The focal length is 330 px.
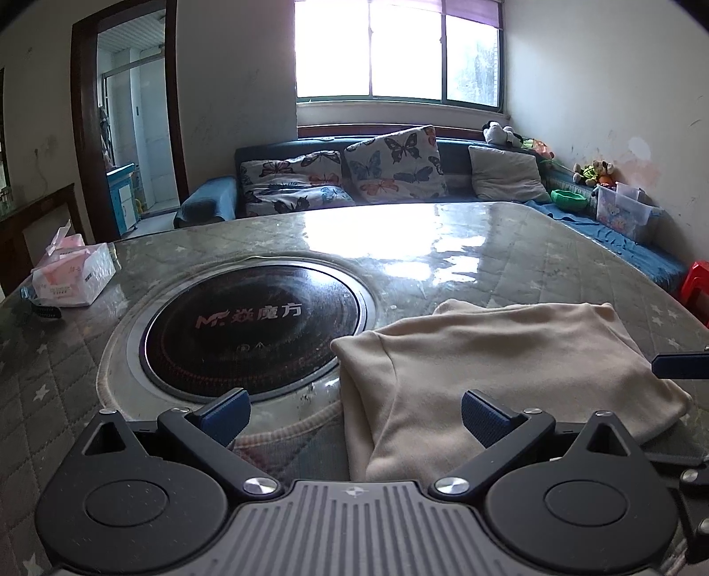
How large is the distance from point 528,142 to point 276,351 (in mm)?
2841

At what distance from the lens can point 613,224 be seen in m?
1.561

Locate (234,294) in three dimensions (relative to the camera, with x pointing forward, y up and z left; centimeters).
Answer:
(37.0, 2.0, 14.3)

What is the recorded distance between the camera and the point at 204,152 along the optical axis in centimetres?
181.6

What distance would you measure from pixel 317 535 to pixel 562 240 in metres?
0.628

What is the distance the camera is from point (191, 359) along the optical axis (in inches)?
10.85

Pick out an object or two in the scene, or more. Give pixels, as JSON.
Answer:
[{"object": "round glass-topped quilted table", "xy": [465, 248]}]

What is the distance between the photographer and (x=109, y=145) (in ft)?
8.787

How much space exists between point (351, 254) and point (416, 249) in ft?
0.303

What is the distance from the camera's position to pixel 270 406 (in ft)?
0.754

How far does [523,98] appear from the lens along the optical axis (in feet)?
7.681

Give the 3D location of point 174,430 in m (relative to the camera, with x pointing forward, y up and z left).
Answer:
(0.085, -0.036, 0.056)

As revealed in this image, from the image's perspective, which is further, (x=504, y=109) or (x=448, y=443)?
(x=504, y=109)

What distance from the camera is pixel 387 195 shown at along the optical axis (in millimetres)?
1917

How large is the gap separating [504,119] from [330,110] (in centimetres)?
173.9

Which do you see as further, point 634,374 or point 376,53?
point 376,53

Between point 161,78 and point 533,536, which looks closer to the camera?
point 533,536

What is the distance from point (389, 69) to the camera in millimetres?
2367
